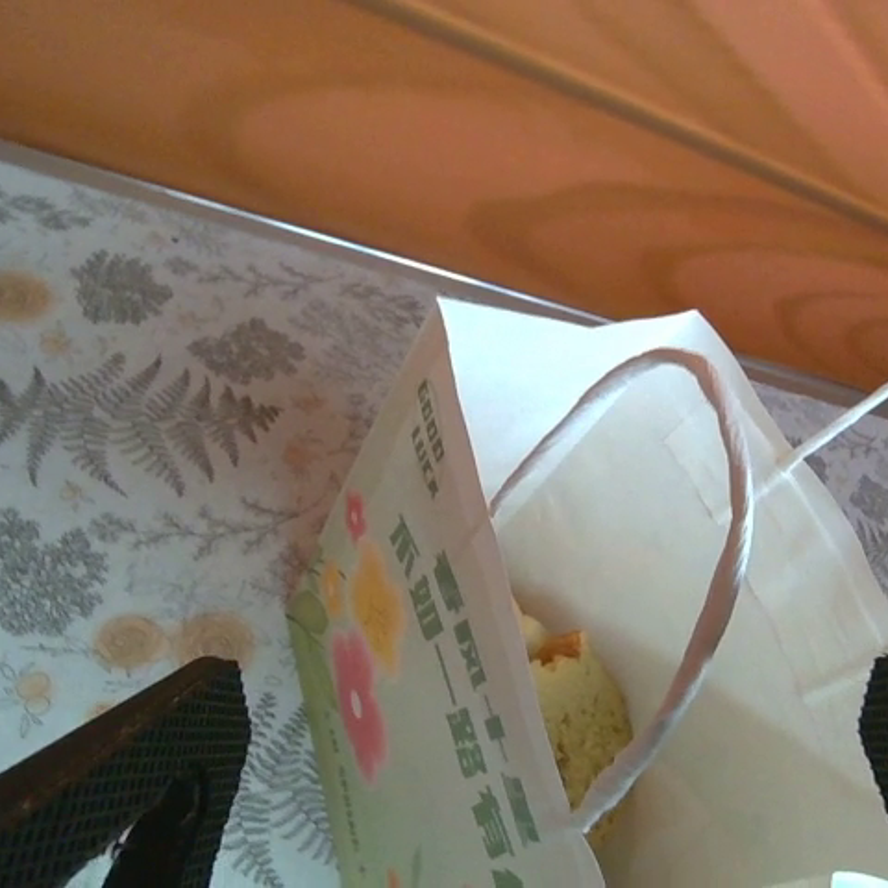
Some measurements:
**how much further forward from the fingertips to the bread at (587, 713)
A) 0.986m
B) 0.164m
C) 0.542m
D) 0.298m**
B

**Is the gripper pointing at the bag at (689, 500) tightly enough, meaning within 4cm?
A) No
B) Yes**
A

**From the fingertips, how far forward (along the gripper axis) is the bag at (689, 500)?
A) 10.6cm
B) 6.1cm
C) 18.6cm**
C

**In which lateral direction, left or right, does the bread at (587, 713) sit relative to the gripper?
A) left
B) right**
B

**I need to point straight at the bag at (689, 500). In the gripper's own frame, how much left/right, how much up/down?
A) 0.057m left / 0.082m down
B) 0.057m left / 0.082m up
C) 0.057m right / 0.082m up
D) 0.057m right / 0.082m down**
D

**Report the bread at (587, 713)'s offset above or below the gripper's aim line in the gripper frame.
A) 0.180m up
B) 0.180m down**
B

